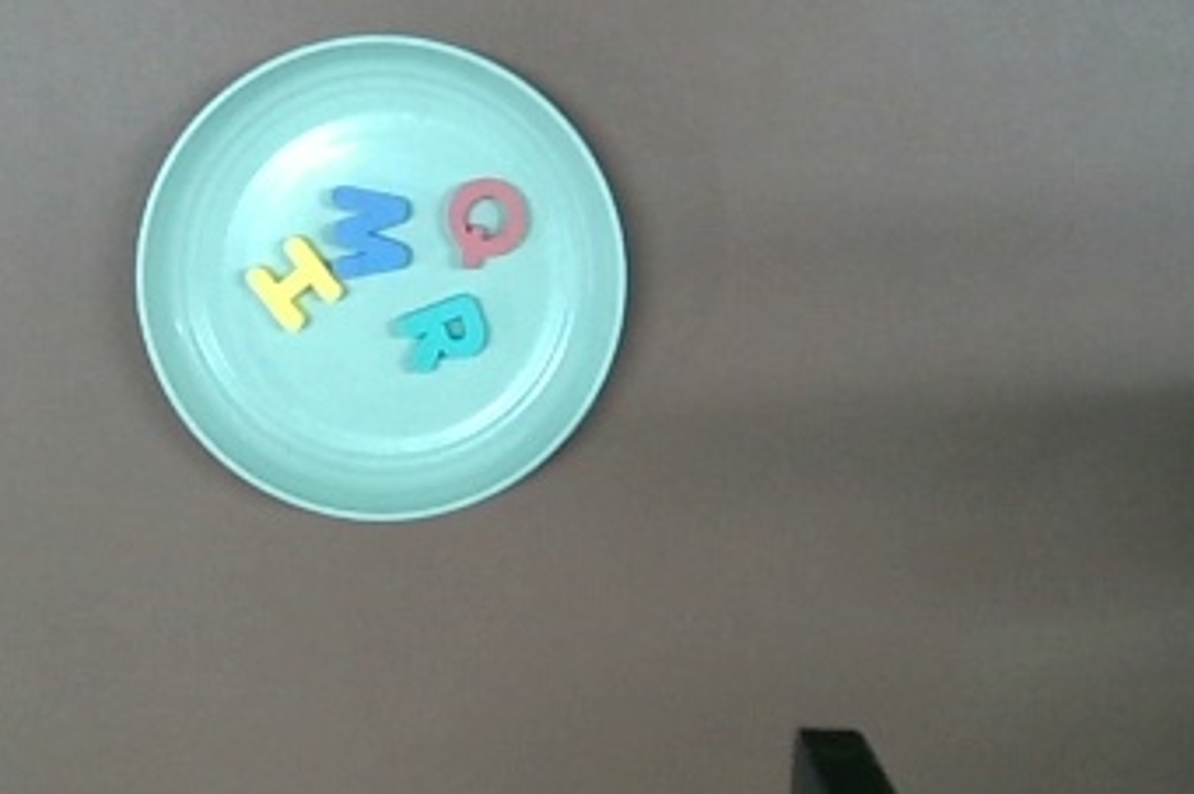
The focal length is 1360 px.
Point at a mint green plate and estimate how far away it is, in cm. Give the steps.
Pixel: (260, 410)
Edges: (138, 278), (628, 278)
Apparent size = 628 - 138 = 490 px
True size ~ 20.1 cm
Distance from the camera = focal length * true size / apparent size = 1360 * 20.1 / 490 = 55.8 cm
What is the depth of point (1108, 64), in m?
0.573
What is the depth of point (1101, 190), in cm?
58.0
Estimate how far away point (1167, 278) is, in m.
0.585
